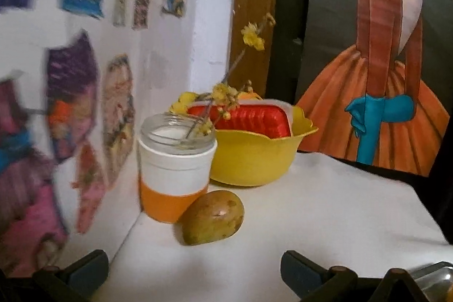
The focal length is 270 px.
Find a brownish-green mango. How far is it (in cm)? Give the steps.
Pixel: (213, 217)
Edge pixels: (179, 226), (243, 207)
Span in pixels = sqrt((243 - 179)**2 + (226 - 207)**2) = 67 px
Real span ~ 7.0 cm
Depth = focal length * real span / span in pixels = 270 * 7.0 / 67 = 28.2 cm
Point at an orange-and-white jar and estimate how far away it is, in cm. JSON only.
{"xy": [175, 173], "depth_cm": 27.1}
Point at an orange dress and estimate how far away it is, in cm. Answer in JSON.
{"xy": [339, 97], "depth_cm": 64.9}
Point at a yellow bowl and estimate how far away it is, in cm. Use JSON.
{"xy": [256, 162], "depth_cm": 33.4}
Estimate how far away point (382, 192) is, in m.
0.41
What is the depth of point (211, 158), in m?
0.28
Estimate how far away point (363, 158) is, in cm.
72.5
